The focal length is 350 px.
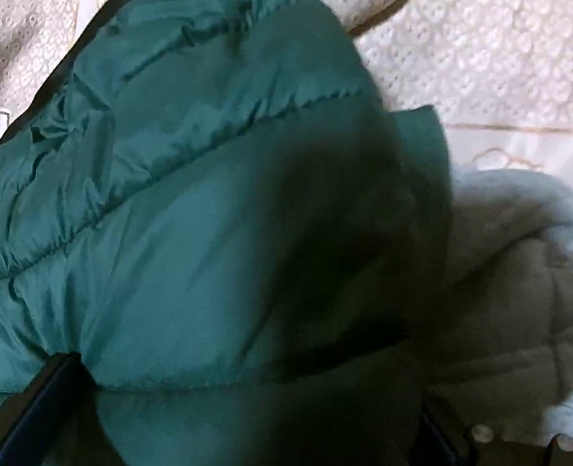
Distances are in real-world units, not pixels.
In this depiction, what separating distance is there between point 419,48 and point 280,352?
17.1cm

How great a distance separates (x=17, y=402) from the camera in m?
0.064

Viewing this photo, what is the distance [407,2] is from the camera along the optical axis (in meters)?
0.151

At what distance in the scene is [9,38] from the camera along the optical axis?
18.8 cm

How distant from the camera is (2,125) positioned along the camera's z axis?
0.232 m

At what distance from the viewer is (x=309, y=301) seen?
0.075 metres

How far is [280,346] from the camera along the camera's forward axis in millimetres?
72

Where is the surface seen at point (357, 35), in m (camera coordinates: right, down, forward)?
(0.042, -0.106, 0.165)

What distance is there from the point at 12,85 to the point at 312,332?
1.034 feet

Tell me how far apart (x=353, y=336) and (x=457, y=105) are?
15.0 centimetres

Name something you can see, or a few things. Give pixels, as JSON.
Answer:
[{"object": "green jacket", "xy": [150, 232]}, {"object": "grey fleece", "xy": [543, 301]}, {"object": "cream bedspread", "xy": [497, 39]}]

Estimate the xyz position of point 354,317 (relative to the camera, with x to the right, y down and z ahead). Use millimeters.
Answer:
(15, 18, 75)

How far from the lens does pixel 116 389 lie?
0.085 m

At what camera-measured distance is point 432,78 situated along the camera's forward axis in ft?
0.542
